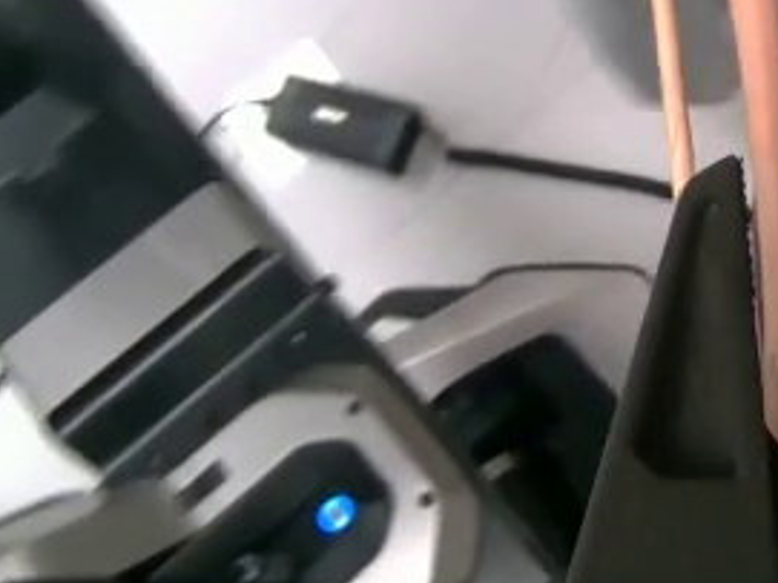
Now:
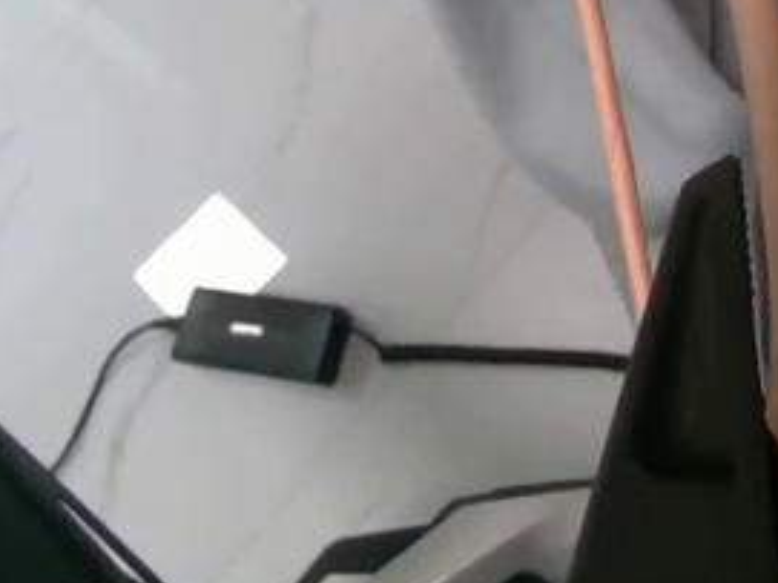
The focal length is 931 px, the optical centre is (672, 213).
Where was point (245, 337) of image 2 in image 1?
[328, 122]
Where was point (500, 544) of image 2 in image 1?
[534, 308]
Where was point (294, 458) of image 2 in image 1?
[358, 235]
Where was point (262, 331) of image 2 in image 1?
[344, 119]
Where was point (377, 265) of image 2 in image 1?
[452, 75]
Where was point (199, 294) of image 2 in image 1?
[291, 81]
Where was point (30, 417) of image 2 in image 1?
hidden
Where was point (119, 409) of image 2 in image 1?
hidden
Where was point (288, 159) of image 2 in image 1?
out of view
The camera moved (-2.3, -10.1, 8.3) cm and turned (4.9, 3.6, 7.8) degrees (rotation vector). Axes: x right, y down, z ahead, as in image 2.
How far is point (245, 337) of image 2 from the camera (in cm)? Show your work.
In image 1: (328, 122)
Lens distortion: small
Corrected for the turn = (328, 122) rotated by (-4.9, -3.6, -7.8) degrees = (257, 253)
Disparity in y = 253 − 337 = -84 px
Pixels from centre = 253 − 213 = 40 px
Depth = (focal length × move down − pixels from centre × move ahead) / disparity = (931 × (-10.1) − 40 × 8.3) / (-84) = (-9403.1 − 332) / (-84) = -9735.1 / (-84) = 115.9 cm
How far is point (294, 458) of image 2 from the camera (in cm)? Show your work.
In image 1: (358, 235)
Lens distortion: small
Corrected for the turn = (358, 235) rotated by (-4.9, -3.6, -7.8) degrees = (300, 364)
Disparity in y = 364 − 458 = -94 px
Pixels from centre = 364 − 213 = 151 px
Depth = (focal length × move down − pixels from centre × move ahead) / disparity = (931 × (-10.1) − 151 × 8.3) / (-94) = (-9403.1 − 1253.3) / (-94) = -10656.4 / (-94) = 113.4 cm
